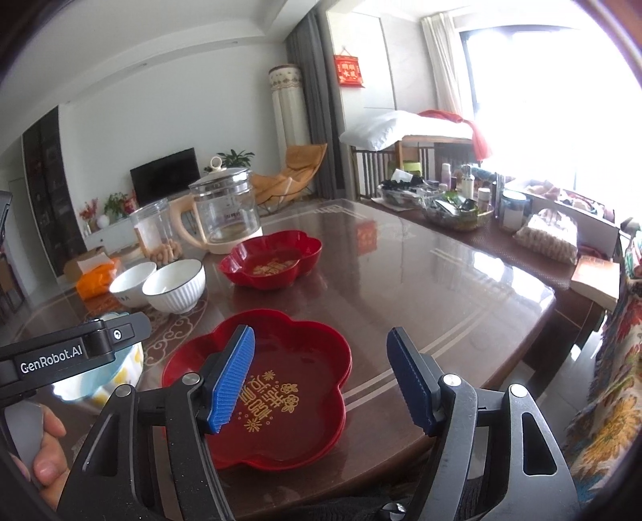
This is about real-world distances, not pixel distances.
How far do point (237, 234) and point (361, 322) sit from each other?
37.8 centimetres

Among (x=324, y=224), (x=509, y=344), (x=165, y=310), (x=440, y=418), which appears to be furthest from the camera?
(x=324, y=224)

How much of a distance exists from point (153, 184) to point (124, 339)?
10.164 feet

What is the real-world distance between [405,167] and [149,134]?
2890 millimetres

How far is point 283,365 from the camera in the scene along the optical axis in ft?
0.768

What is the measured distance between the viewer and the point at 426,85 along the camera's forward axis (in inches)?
93.73

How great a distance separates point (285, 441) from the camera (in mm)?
160

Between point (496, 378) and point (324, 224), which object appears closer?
point (496, 378)

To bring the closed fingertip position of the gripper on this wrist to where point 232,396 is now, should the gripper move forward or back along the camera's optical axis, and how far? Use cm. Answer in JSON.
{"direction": "back", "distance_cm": 4.7}

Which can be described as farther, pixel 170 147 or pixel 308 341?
pixel 170 147

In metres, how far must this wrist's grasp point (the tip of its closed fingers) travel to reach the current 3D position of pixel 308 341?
0.118

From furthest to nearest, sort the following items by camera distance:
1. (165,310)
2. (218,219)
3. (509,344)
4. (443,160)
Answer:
(443,160) > (218,219) > (165,310) > (509,344)

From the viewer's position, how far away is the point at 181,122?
2271 mm

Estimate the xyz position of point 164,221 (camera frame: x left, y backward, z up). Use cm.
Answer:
(37.6, -51.5, 10.8)

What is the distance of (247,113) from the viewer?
8.338 feet

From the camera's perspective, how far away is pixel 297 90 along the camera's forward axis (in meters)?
2.318

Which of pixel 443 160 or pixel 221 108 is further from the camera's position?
pixel 443 160

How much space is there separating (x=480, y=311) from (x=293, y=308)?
0.843 ft

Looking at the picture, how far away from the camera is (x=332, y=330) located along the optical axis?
22.5 cm

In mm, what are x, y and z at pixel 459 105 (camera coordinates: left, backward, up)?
(-1736, -2200, 1967)

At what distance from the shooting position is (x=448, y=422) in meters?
0.054

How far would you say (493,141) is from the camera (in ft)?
6.870

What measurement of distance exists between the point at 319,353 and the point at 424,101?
11.264ft

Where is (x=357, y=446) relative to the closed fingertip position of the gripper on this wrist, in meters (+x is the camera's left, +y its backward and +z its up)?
(-0.031, -0.032, -0.112)

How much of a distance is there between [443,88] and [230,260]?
338.0 cm

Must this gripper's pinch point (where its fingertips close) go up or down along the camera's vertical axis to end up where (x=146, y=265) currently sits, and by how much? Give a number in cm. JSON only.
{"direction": "up", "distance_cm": 3.6}

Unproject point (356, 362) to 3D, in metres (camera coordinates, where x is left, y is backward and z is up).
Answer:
(-0.040, -0.243, -0.102)
